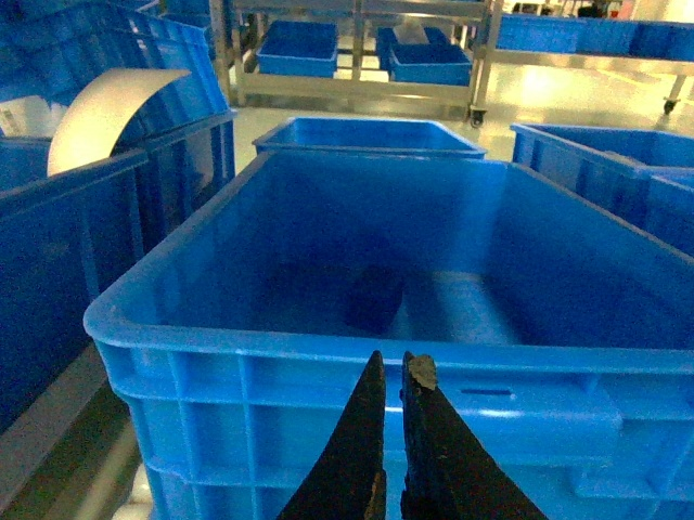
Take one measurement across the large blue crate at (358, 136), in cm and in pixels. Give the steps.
True size ≈ 31.8 cm
Opposite edges: (265, 134), (468, 140)
Apparent size = √((468 - 265)² + (140 - 134)²) = 203 px
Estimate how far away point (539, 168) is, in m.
0.836
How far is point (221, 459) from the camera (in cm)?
18.9
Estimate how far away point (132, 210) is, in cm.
50.3
